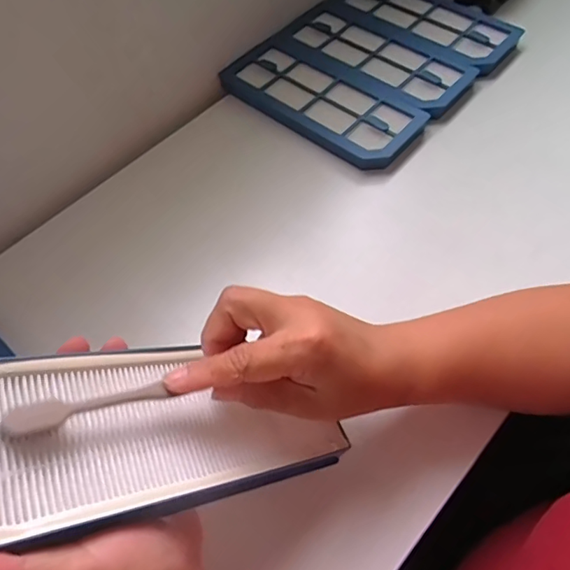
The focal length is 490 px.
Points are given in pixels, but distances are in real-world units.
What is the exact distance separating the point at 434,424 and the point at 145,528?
0.639 feet

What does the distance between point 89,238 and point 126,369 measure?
0.39 meters

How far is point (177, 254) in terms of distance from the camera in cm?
61.6

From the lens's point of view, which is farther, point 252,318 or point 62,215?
point 62,215

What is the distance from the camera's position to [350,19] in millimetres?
572

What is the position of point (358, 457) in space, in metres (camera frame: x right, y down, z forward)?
(0.050, 0.117, 0.335)

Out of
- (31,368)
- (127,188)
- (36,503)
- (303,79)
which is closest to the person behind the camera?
(36,503)

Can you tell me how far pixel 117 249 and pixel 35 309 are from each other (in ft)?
0.40

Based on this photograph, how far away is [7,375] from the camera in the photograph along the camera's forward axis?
0.23 metres

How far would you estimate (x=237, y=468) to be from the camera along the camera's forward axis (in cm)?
26.0

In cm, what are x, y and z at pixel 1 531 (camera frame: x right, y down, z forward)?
(-10.9, 9.5, 19.0)

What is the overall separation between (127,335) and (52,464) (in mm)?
426

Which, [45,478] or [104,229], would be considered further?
[104,229]

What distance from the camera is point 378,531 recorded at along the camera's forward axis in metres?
0.32

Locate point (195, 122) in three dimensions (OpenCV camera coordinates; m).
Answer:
(-0.100, -0.181, 0.550)

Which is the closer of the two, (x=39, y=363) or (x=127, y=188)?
(x=39, y=363)

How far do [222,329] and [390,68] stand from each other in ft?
1.31

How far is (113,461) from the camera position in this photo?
23.1 cm

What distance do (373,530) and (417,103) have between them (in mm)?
384

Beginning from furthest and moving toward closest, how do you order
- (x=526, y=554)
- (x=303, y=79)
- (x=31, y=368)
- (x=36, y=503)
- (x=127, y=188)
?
(x=127, y=188) > (x=303, y=79) > (x=526, y=554) > (x=31, y=368) > (x=36, y=503)

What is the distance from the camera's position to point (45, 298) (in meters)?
0.60

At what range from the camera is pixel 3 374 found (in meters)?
0.23

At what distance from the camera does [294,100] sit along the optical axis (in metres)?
0.52
